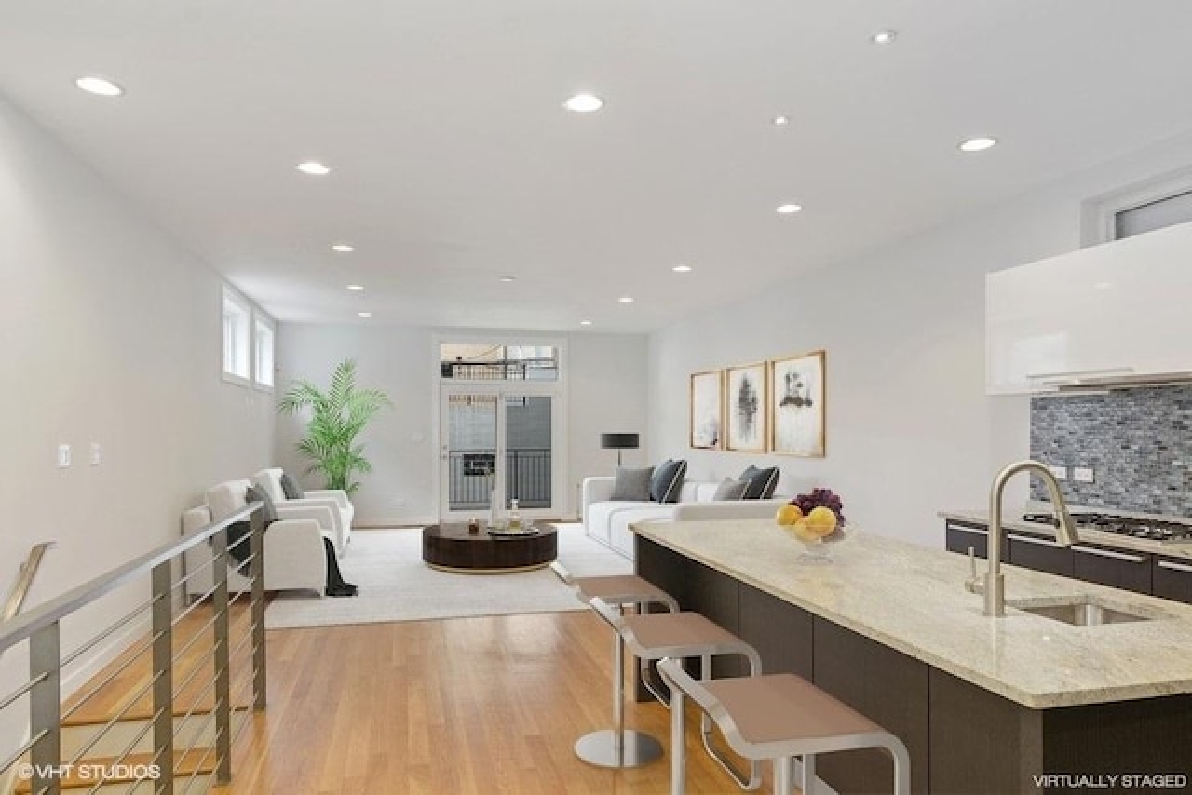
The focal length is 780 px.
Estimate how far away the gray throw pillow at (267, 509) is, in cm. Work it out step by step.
Edge pixels: (248, 486), (276, 521)
True size ≈ 34.4 cm
Apparent size = √((276 − 248)² + (521 − 486)²) = 45 px
Depth = focal length × true size ÷ apparent size = 780 × 34.4 ÷ 45 = 596.3 cm
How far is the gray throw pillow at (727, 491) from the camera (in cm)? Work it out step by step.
Edge pixels: (712, 501), (747, 482)
True size ≈ 34.7 cm
Apparent size = √((747 − 712)² + (501 − 482)²) = 40 px
Depth = focal length × true size ÷ apparent size = 780 × 34.7 ÷ 40 = 676.7 cm
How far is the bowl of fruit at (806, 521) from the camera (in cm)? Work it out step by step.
Edge pixels: (815, 487), (815, 563)
True size ≈ 25.6 cm
Apparent size = 563 − 487 = 76 px
Depth = focal length × true size ÷ apparent size = 780 × 25.6 ÷ 76 = 262.7 cm
